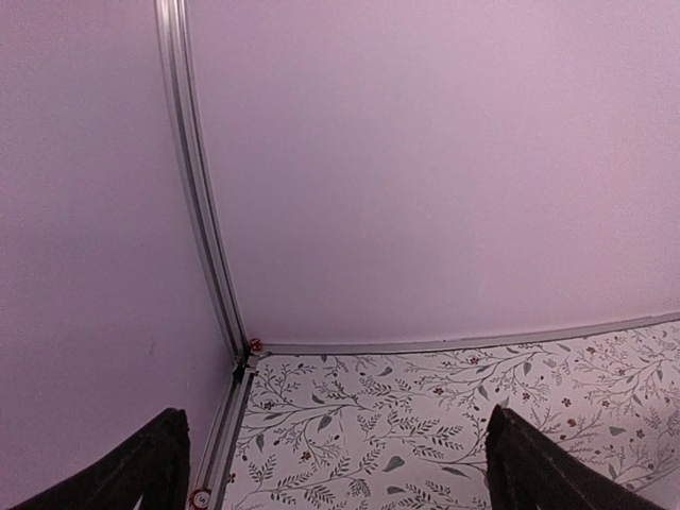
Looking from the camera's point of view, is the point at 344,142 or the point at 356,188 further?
the point at 356,188

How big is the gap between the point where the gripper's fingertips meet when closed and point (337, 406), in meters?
0.451

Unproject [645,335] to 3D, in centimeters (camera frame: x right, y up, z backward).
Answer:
(62.9, -17.3, -53.8)

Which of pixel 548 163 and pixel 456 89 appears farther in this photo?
pixel 548 163

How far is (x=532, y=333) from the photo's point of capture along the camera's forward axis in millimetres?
602

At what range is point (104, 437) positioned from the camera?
0.270m

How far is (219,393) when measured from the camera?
1.851 feet

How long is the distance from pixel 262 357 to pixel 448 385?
1.033 ft

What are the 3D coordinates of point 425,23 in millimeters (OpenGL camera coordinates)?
(111, 283, -384)

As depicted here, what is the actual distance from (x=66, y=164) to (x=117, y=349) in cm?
18.8

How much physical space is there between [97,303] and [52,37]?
245 millimetres

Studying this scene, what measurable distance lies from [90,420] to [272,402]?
0.301 m

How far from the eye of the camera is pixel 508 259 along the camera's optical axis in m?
0.538

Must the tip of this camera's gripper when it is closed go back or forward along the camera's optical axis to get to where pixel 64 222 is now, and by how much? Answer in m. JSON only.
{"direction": "forward", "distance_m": 0.154}

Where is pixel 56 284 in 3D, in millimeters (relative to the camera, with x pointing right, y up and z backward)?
(-231, -28, -237)

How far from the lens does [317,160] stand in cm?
47.9

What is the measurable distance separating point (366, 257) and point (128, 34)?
0.443 metres

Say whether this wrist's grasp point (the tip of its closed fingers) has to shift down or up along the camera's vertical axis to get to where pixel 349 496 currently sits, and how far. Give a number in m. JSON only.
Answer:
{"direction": "down", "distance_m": 0.254}

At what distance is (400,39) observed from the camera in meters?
0.397

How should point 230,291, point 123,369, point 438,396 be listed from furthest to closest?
point 230,291 → point 438,396 → point 123,369

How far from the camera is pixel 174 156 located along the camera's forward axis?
0.443 m

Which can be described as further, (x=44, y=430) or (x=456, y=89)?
(x=456, y=89)

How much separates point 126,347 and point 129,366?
20mm

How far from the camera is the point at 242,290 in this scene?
588 mm

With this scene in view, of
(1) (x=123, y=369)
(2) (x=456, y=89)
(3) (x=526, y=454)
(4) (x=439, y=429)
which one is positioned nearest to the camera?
(3) (x=526, y=454)

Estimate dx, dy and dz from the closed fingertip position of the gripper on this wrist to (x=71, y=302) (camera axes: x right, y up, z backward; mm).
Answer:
(-230, 7, -161)

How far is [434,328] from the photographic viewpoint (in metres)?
0.612
